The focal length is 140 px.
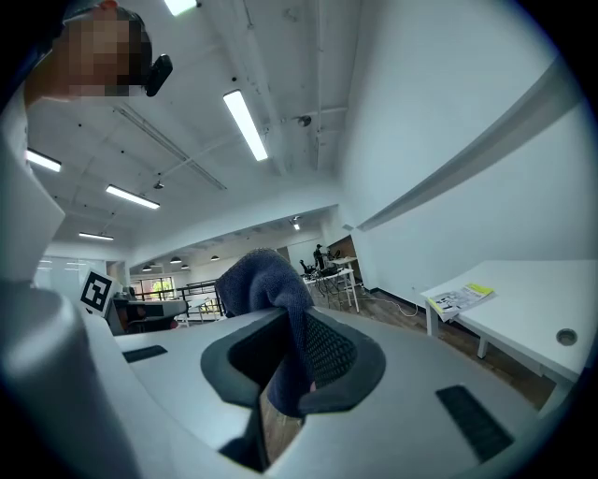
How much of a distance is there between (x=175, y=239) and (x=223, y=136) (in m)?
3.43

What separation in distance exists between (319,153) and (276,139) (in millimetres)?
997

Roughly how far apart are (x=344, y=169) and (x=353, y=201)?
690mm

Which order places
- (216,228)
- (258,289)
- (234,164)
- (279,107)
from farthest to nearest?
1. (216,228)
2. (234,164)
3. (279,107)
4. (258,289)

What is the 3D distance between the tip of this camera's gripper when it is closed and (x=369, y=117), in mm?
2105

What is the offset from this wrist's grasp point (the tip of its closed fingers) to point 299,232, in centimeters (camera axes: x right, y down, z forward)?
(12.2, -23.1, 538.6)

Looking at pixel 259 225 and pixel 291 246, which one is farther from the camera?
pixel 291 246

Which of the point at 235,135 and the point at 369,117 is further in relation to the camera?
the point at 235,135

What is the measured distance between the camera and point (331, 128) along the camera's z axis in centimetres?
202.1

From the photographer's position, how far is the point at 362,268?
2988mm

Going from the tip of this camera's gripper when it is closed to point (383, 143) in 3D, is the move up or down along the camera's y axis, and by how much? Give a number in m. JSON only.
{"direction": "up", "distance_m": 1.109}

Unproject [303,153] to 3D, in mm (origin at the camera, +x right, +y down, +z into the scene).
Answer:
(152, -1888, 2916)

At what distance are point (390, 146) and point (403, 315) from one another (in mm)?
2121

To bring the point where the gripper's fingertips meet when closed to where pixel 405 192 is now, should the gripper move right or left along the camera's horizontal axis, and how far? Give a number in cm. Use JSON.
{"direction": "right", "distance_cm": 113.3}

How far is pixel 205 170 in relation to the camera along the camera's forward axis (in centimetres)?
262.4

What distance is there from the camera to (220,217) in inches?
136.00

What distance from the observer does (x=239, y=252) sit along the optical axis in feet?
16.24

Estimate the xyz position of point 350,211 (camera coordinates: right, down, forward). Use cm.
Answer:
(120.9, -55.9, 298.1)

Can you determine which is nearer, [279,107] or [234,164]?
[279,107]

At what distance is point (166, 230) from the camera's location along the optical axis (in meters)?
3.63

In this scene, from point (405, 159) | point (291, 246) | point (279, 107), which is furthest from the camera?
point (291, 246)

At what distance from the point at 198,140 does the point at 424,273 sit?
3.94m

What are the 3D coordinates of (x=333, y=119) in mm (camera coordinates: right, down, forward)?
(596, -1917, 1854)

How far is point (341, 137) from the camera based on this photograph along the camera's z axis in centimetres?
222.9

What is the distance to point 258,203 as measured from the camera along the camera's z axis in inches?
133.68

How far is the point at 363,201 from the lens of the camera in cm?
227.1

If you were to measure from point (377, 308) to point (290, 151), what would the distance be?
3458mm
